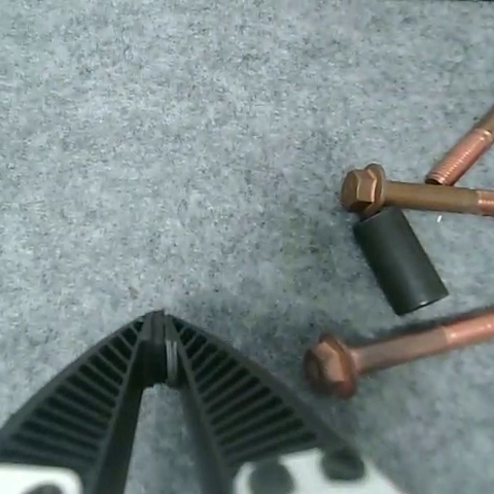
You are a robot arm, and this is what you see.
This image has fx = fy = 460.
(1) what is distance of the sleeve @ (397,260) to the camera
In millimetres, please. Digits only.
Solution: 157
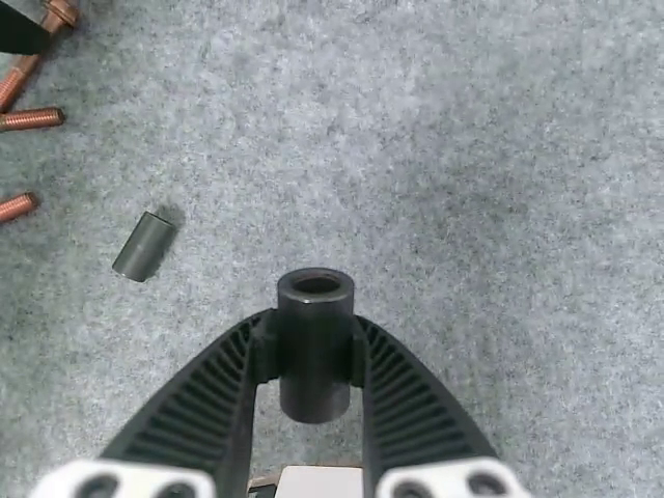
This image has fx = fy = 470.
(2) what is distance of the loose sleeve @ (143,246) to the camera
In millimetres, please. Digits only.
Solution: 241
